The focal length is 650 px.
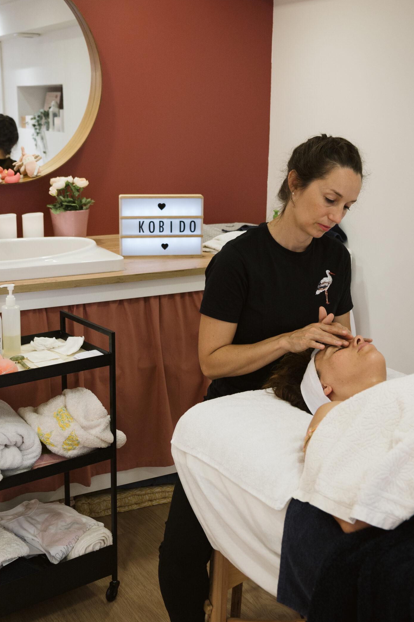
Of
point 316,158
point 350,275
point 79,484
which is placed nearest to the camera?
point 316,158

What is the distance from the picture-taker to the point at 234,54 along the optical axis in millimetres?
3097

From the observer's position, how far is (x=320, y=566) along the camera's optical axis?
95cm

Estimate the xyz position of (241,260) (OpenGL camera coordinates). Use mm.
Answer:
(87, 125, -1614)

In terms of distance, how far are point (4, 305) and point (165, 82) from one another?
5.30ft

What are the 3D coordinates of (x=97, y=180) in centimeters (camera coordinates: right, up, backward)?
(-48, 57, -283)

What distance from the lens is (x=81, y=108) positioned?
8.92 feet

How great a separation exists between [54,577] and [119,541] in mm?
459

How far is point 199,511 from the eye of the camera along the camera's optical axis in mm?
1298

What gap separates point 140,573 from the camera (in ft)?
6.65

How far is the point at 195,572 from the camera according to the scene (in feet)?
4.78

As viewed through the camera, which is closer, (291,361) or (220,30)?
(291,361)

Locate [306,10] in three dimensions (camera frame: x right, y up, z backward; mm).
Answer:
(454, 1368, -2946)

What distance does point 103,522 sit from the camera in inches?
91.5

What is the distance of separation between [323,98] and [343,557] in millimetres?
2418

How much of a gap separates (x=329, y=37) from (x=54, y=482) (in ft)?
7.08

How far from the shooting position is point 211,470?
4.08 ft

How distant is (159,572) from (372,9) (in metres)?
2.27

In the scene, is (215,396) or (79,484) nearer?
(215,396)

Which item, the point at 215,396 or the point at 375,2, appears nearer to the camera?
the point at 215,396

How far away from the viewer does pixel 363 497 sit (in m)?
0.91

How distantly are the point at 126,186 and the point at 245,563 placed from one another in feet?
6.77

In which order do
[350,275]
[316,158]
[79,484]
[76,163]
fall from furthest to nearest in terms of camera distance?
1. [76,163]
2. [79,484]
3. [350,275]
4. [316,158]
